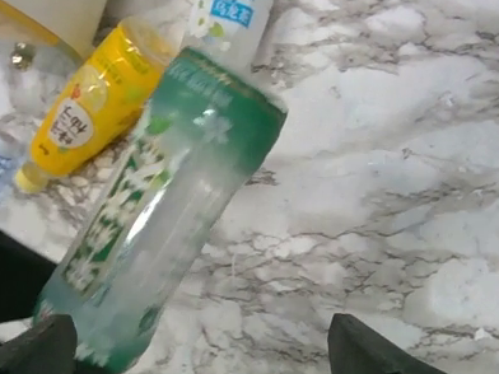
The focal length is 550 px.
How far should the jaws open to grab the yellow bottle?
Roughly 2.6 inches
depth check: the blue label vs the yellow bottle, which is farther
The yellow bottle
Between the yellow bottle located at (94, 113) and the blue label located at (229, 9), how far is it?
Roughly 6.3 inches
